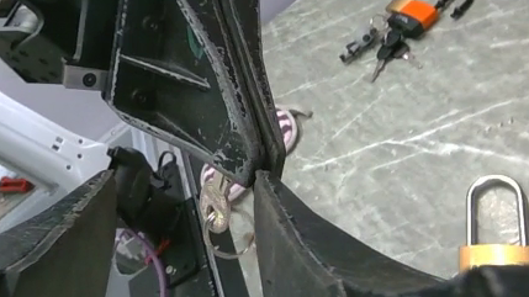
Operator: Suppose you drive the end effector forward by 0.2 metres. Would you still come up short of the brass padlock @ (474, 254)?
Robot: No
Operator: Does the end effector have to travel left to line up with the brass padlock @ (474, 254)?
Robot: No
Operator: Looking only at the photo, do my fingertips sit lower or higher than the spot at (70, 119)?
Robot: Lower
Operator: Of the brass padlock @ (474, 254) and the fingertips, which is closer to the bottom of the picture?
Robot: The brass padlock @ (474, 254)
